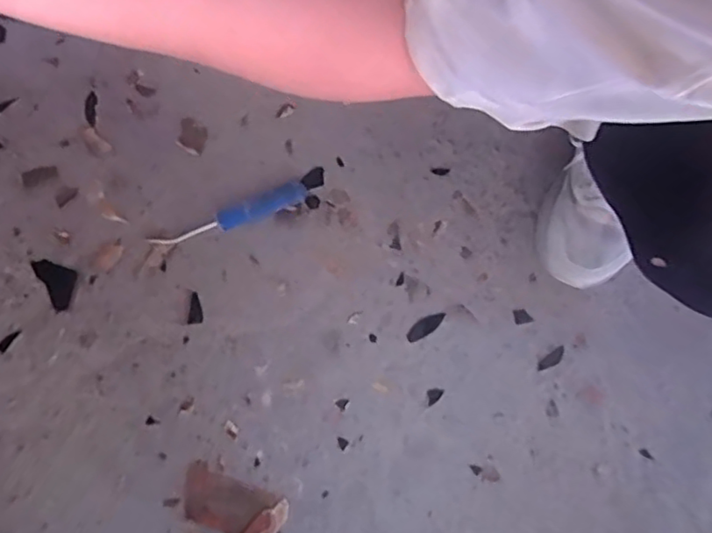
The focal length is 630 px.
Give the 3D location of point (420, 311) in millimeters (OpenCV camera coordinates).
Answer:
(71, 50, 695)

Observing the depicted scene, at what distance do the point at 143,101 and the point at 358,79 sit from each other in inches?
18.51

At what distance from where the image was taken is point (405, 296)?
699 mm

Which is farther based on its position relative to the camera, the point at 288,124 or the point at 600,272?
the point at 288,124

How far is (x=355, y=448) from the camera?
26.50 inches

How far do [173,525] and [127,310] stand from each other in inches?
9.15

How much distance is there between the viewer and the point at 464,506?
0.666 meters

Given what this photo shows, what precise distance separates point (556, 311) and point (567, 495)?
198 mm

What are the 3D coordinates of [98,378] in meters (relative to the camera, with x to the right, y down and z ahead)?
(-0.279, 0.121, 0.681)

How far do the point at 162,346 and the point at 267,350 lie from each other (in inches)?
4.54

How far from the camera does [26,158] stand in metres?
0.727

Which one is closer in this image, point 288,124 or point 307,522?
point 307,522

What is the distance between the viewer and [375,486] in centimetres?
66.9

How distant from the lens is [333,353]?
2.251 ft

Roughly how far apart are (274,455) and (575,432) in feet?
1.061

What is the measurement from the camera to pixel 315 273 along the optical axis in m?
0.703

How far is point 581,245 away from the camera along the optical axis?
65.8cm

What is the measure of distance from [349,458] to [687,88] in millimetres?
538

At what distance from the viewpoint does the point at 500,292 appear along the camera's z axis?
2.298 feet

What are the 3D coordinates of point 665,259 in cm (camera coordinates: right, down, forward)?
(14.5, -0.3, 29.4)
